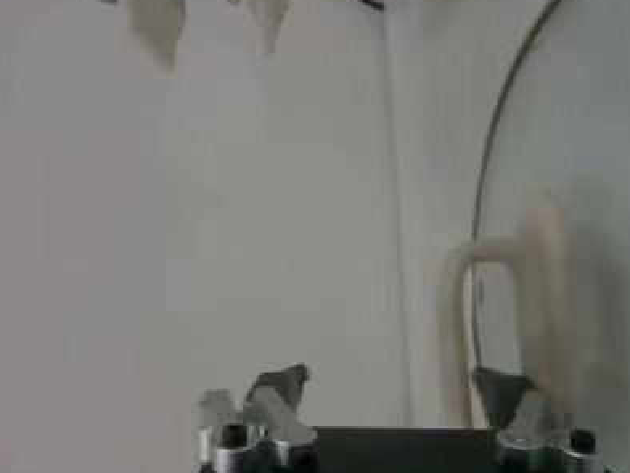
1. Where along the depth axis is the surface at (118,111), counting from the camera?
0.566 m
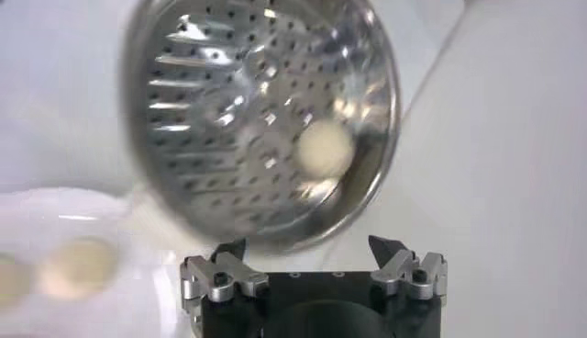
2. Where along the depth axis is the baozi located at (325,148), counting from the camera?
0.354 m
